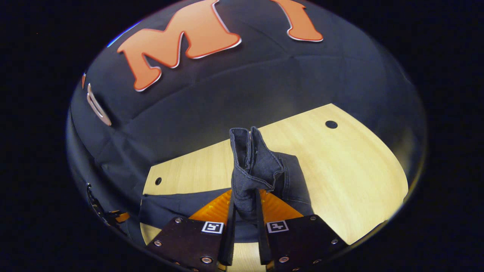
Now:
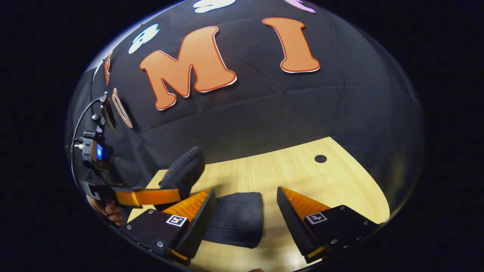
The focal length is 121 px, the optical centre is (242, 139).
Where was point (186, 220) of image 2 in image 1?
on the gripper
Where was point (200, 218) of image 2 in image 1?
on the gripper
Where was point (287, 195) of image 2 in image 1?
on the gripper
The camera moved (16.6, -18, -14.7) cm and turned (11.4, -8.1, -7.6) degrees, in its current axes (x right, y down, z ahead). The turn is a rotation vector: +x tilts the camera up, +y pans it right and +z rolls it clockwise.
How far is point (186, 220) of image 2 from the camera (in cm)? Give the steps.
Same point in image 1: it moves with the camera, so can't triangulate
Estimated depth ≈ 6.6 cm
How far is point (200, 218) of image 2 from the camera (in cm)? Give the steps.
Same point in image 1: it moves with the camera, so can't triangulate
Estimated depth ≈ 8.1 cm
